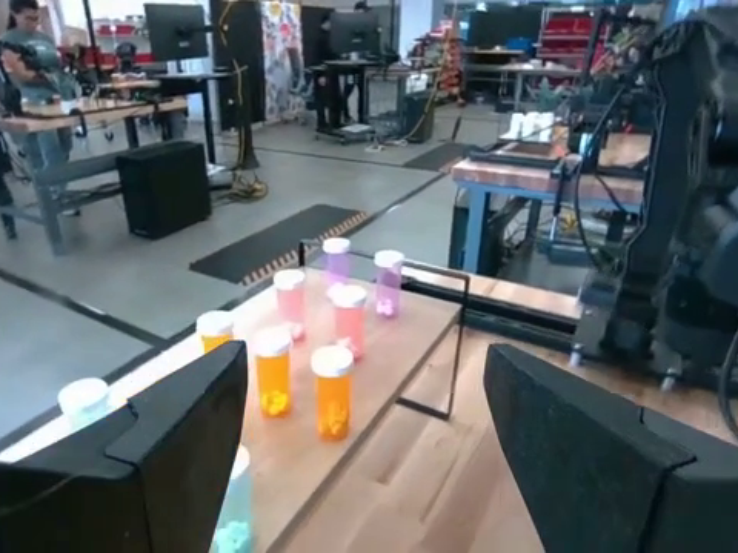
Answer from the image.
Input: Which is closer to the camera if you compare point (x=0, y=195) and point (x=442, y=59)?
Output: Point (x=0, y=195).
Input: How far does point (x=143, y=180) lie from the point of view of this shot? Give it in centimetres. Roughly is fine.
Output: 320cm.
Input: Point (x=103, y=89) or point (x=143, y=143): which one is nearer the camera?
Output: Point (x=103, y=89).
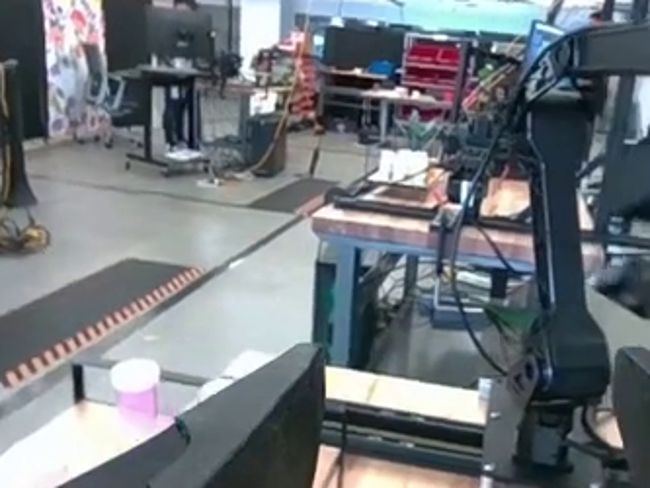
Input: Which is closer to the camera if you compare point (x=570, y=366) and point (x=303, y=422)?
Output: Point (x=303, y=422).
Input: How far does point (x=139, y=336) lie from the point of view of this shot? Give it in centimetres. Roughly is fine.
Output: 294cm.
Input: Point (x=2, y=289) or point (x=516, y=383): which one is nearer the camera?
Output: Point (x=516, y=383).
